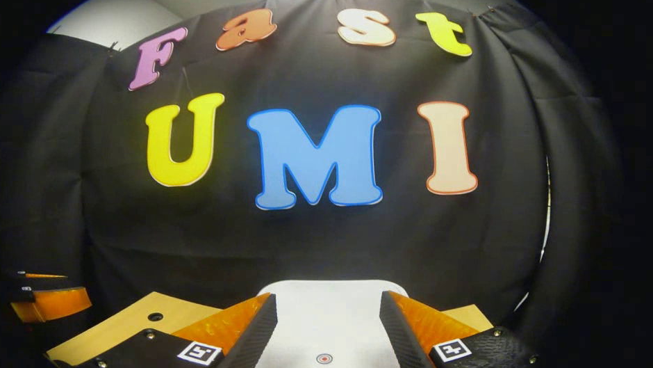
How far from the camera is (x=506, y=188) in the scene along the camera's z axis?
21.01 inches

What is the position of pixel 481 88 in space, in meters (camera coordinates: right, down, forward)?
(0.508, -0.377, 0.531)

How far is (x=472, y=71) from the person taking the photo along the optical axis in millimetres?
530

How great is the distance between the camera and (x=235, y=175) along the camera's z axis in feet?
1.752

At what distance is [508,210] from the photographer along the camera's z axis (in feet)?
1.749

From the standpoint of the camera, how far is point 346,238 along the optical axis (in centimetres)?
55.6

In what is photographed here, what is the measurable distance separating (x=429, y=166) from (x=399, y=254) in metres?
0.286

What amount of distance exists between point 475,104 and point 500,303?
0.837 meters

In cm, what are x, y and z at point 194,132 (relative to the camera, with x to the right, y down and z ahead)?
(-35.1, -16.4, 49.9)

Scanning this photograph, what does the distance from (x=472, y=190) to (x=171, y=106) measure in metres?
0.919

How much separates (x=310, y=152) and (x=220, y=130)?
0.823 ft

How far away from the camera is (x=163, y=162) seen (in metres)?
0.487

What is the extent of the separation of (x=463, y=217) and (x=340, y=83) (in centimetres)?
55.4

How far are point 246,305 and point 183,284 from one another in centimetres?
64.7

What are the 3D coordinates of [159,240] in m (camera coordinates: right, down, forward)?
(-0.527, 0.184, 0.520)

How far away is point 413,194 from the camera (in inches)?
21.78

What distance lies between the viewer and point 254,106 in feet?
1.738

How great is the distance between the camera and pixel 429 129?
1.787 feet
